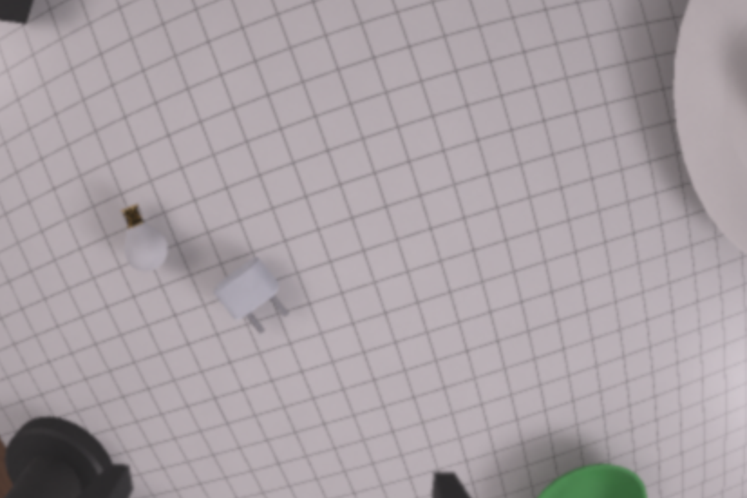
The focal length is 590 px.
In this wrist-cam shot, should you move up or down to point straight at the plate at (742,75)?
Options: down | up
up
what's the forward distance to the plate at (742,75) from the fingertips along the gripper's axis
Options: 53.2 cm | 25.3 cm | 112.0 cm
25.3 cm
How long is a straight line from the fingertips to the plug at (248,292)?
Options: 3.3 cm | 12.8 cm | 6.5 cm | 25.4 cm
25.4 cm
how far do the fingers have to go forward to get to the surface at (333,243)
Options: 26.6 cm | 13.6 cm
26.6 cm
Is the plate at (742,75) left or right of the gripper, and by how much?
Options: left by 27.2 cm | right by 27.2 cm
right by 27.2 cm
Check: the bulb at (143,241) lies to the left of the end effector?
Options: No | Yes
Yes
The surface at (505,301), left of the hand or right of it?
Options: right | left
right
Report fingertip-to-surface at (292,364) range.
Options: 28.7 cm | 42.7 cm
28.7 cm
